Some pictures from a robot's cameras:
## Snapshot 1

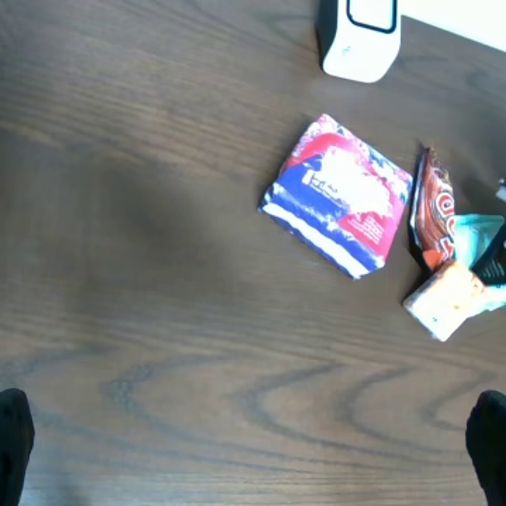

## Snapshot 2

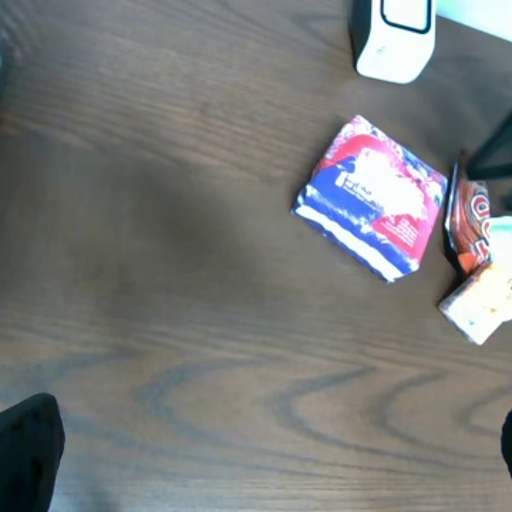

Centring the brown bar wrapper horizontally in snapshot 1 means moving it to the left.
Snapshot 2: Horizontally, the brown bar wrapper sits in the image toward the right.
